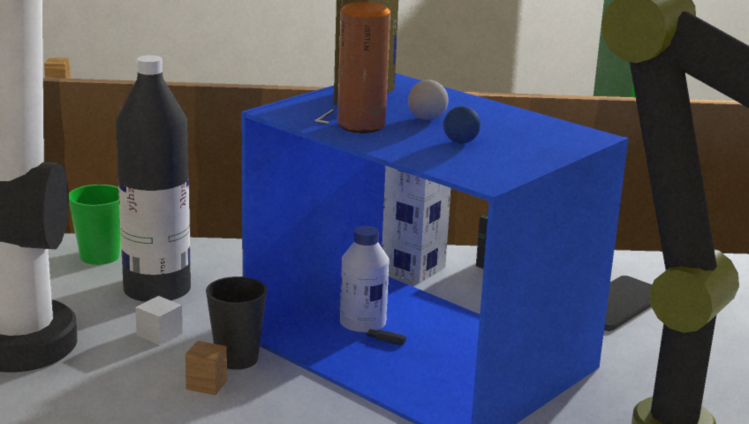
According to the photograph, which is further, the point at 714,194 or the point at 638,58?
the point at 714,194

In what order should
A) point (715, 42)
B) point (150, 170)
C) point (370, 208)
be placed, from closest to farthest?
point (715, 42), point (150, 170), point (370, 208)

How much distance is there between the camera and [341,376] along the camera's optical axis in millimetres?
1404

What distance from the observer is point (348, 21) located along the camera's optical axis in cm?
128.1

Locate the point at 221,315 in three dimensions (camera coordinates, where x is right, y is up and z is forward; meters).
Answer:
(-0.174, -0.118, 1.387)

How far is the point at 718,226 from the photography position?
214.6cm

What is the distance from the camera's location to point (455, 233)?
2.145 metres

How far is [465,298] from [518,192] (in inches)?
17.13

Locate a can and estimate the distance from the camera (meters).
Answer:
(363,66), 1.293 meters

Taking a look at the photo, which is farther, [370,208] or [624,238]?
[624,238]

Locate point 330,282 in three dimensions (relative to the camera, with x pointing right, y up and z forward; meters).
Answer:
(-0.057, -0.091, 1.583)

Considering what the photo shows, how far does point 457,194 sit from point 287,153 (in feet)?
2.341

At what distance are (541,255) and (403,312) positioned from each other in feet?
1.076

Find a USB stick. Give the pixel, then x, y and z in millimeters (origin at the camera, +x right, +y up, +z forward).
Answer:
[387,336], at (16, -151, 1478)

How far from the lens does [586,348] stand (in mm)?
1415

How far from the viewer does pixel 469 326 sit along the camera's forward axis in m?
1.530

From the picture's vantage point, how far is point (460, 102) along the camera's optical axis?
144.4 centimetres

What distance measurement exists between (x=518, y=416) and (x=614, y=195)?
0.267 meters

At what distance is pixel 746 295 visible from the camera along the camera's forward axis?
1.654 meters
